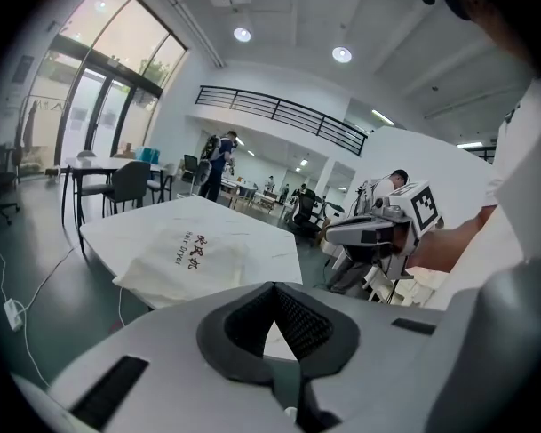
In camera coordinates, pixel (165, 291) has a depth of 21.3 centimetres.
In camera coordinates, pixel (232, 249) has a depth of 38.5 centimetres.
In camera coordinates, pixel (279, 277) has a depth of 41.2 centimetres.
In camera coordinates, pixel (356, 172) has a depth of 365.9 centimetres.
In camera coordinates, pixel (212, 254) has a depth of 33.5 centimetres.
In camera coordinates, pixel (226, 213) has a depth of 76.7 centimetres.
